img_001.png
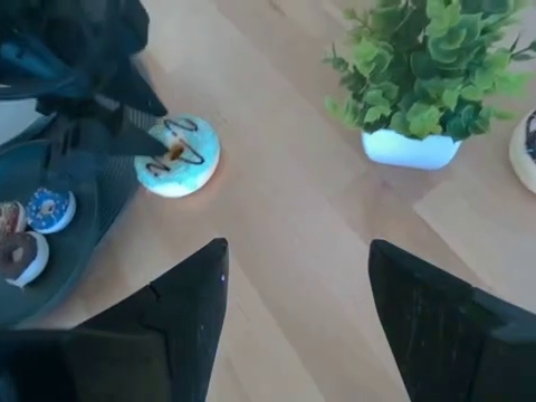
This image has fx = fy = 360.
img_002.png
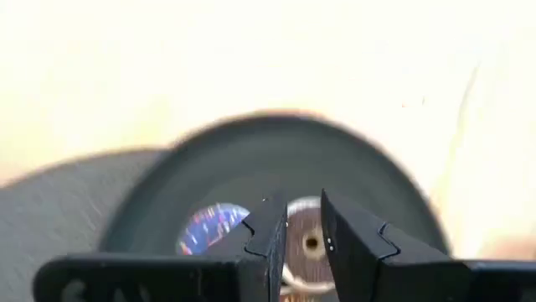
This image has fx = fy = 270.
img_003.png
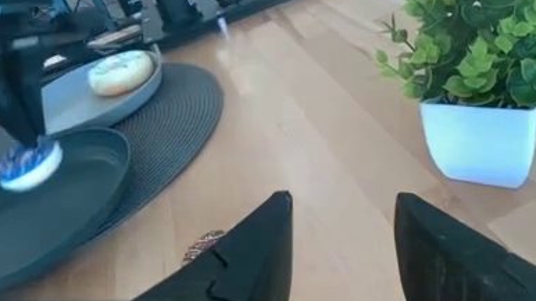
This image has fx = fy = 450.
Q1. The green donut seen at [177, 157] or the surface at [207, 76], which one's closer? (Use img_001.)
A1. Of the surface at [207, 76] and the green donut seen at [177, 157], the camera is closer to the green donut seen at [177, 157].

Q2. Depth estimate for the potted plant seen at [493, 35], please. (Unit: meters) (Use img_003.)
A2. The camera sees the potted plant seen at [493, 35] at a depth of 0.217 m.

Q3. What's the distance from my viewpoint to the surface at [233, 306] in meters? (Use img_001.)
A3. The camera sees the surface at [233, 306] at a depth of 0.291 m.

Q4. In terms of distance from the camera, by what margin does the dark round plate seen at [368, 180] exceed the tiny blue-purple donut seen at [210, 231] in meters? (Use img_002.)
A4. Taking the tiny blue-purple donut seen at [210, 231] as the reference, the dark round plate seen at [368, 180] is farther away by 0.026 m.

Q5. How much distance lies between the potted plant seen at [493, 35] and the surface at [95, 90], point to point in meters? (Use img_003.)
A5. The 3D distance between the potted plant seen at [493, 35] and the surface at [95, 90] comes to 0.493 m.

